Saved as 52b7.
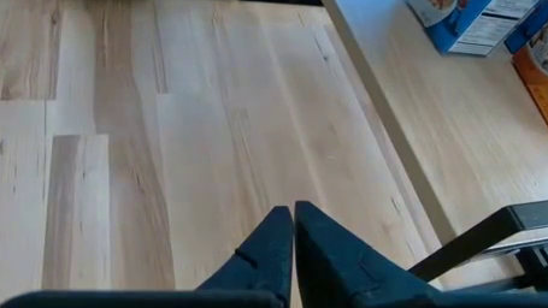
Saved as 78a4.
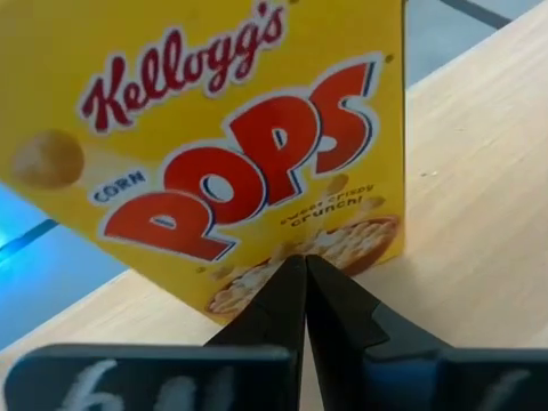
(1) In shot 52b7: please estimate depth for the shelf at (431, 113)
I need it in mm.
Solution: 235
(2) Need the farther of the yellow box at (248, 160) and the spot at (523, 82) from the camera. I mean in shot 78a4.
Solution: spot at (523, 82)
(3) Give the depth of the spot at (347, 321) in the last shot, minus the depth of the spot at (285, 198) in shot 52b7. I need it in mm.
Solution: -283
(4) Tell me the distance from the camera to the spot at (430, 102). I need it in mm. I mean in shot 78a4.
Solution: 164
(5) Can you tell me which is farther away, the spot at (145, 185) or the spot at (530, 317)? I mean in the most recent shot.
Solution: spot at (530, 317)
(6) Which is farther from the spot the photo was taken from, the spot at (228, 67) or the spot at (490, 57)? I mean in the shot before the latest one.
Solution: spot at (228, 67)
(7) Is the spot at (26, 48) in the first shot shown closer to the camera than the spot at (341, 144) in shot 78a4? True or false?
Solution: False
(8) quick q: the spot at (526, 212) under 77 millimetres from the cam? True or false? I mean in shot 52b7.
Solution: False
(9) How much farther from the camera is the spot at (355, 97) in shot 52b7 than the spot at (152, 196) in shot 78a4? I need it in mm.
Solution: 379
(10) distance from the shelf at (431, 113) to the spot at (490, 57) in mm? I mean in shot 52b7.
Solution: 98
